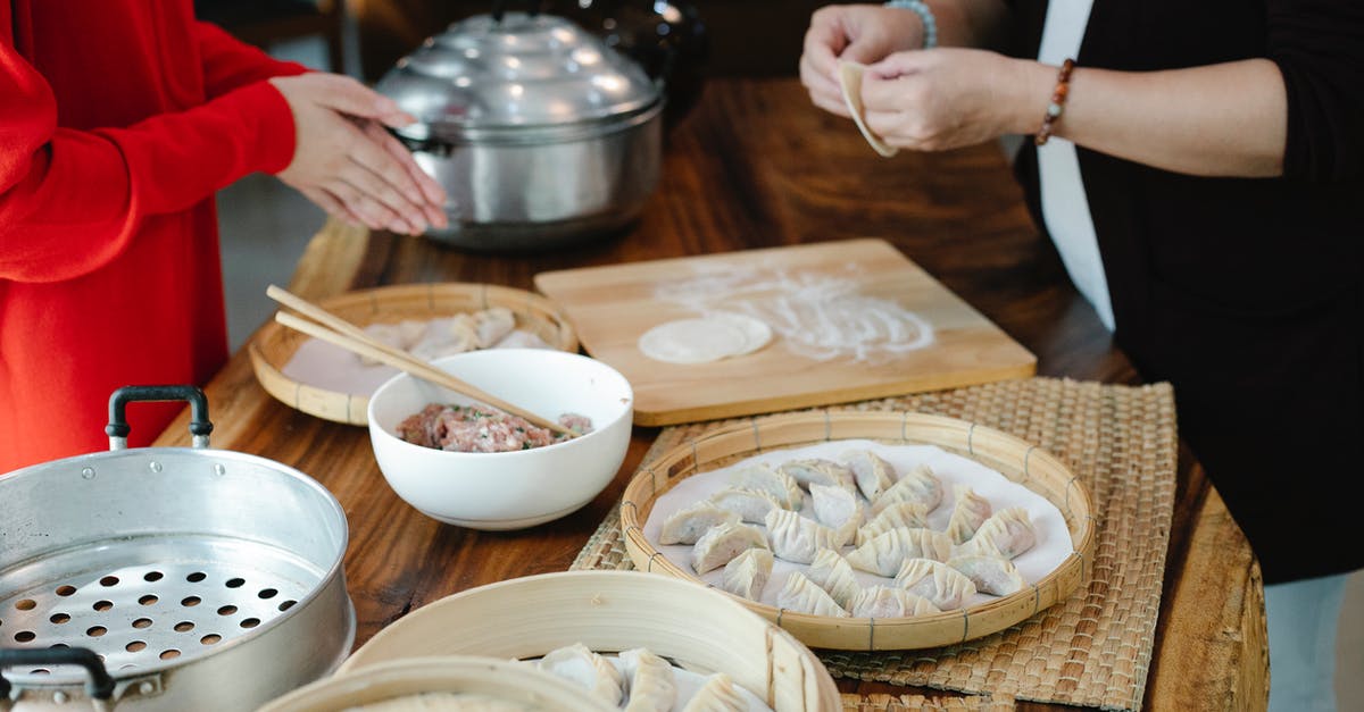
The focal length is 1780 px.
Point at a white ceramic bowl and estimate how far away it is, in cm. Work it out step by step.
Location: (520, 469)
Endpoints: (375, 459), (632, 418)
Span in pixels = sqrt((632 - 375)**2 + (459 - 418)**2) = 260 px
Actual span ~ 16.4 cm
Depth = focal length * actual span / span in pixels = 1780 * 16.4 / 260 = 112.3 cm
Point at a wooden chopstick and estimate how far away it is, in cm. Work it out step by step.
Location: (389, 353)
Endpoints: (266, 293), (574, 435)
Span in pixels = sqrt((574 - 266)**2 + (435 - 293)**2) = 339 px
Actual span ~ 22.6 cm
Depth = focal length * actual span / span in pixels = 1780 * 22.6 / 339 = 118.7 cm
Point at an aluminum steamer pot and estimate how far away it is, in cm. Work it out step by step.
Location: (527, 130)
Endpoints: (391, 69), (656, 184)
Span in pixels = sqrt((656 - 391)**2 + (184 - 69)**2) = 289 px
Actual span ~ 25.3 cm
Depth = focal length * actual span / span in pixels = 1780 * 25.3 / 289 = 155.8 cm
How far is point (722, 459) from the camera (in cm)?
120.9
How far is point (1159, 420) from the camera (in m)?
1.30
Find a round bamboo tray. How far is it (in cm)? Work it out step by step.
Location: (882, 432)
Endpoints: (629, 488), (1091, 546)
Span in pixels = sqrt((1091 - 629)**2 + (546 - 488)**2) = 466 px
Actual span ~ 30.3 cm
Depth = focal length * actual span / span in pixels = 1780 * 30.3 / 466 = 115.7 cm
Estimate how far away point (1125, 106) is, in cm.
129.8
